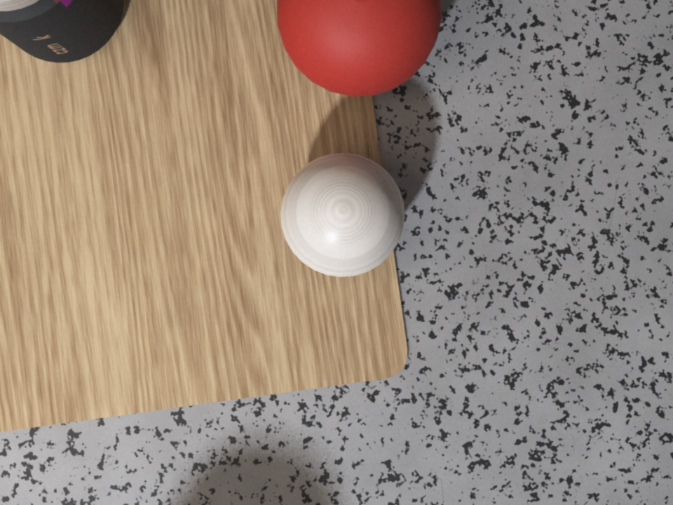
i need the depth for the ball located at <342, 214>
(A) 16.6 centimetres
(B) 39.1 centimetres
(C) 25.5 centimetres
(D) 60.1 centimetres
(B) 39.1 centimetres
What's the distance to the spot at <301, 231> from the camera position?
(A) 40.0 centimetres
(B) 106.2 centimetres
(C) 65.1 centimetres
(A) 40.0 centimetres
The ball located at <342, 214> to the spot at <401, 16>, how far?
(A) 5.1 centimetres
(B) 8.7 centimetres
(B) 8.7 centimetres
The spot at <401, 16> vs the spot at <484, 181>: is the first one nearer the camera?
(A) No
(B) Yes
(B) Yes
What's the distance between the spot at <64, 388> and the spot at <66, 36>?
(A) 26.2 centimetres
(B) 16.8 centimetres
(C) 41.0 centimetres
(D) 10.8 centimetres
(B) 16.8 centimetres
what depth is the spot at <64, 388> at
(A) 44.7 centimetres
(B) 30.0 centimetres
(A) 44.7 centimetres
